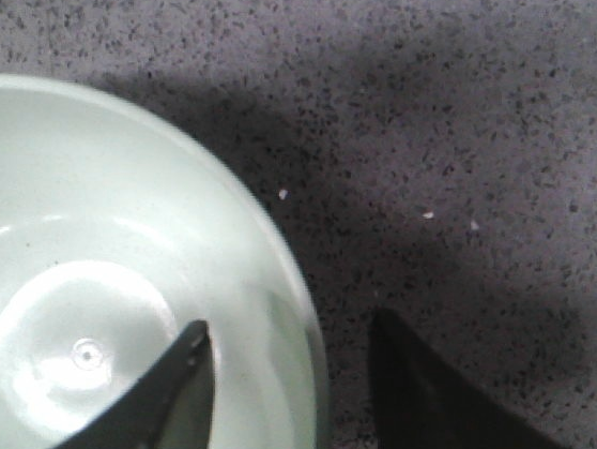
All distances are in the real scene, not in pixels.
Pixel (489, 448) and pixel (272, 311) sit about 62 millimetres from each other.
Relative to the camera, pixel (103, 165) sits at a depth of 131 millimetres.
Relative to pixel (489, 448), pixel (85, 117) is further back by 45 millimetres.
Pixel (263, 48) has a depth from the camera of 164 millimetres.
